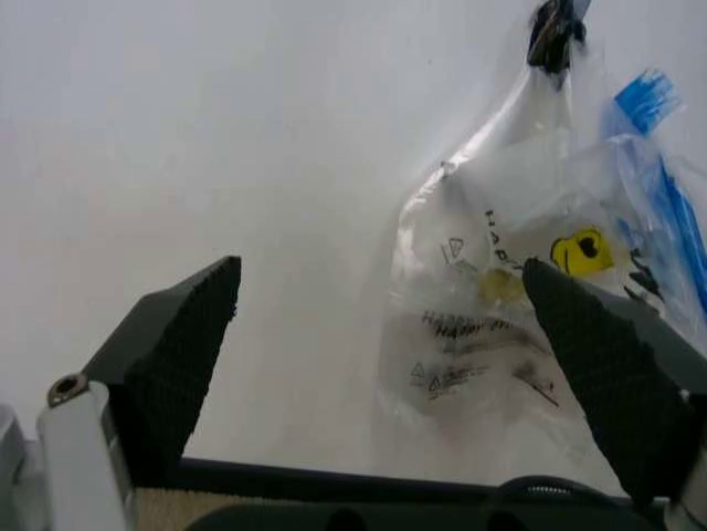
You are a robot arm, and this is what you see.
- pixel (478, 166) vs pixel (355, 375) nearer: pixel (478, 166)
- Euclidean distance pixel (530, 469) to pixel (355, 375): 292 mm
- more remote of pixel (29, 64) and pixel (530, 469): pixel (530, 469)
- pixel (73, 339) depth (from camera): 521 mm
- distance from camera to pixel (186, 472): 528 mm
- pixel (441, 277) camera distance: 455 mm
